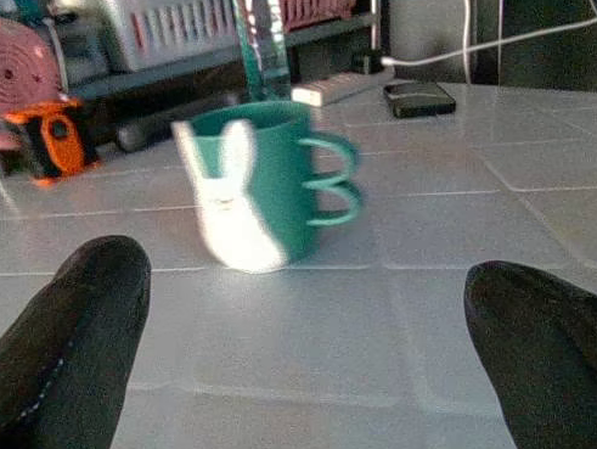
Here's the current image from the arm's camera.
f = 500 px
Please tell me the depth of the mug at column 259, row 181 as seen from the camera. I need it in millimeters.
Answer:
259 millimeters.
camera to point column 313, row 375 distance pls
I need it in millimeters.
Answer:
217 millimeters.
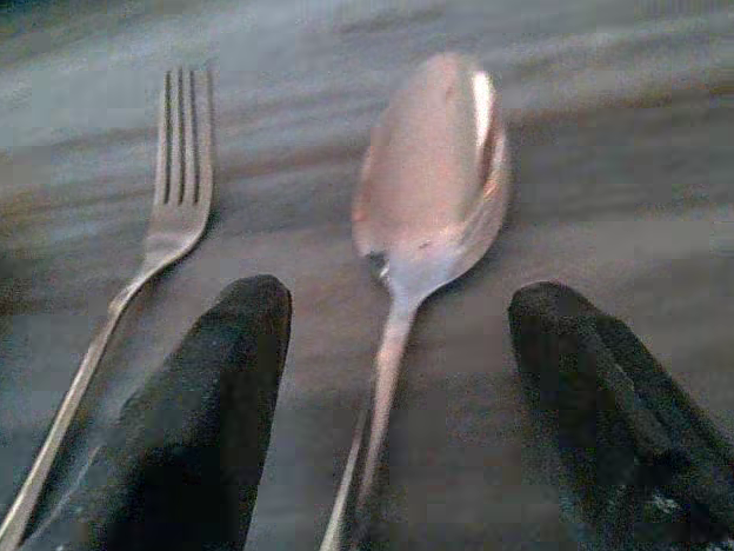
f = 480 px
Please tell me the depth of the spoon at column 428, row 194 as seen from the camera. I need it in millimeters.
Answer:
117 millimeters.
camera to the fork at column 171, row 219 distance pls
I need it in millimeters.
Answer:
150 millimeters.
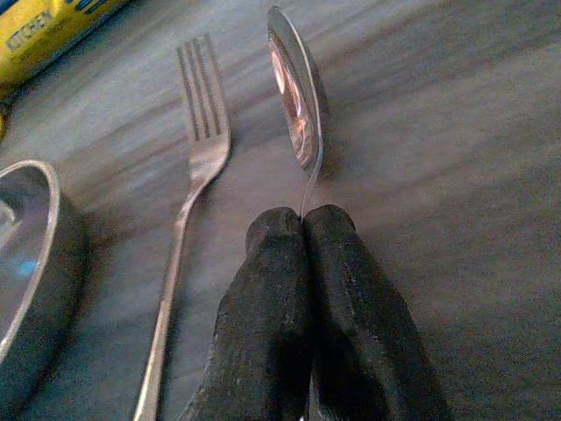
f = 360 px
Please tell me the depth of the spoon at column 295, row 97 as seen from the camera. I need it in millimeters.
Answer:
125 millimeters.
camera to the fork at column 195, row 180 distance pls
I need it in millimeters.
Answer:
142 millimeters.
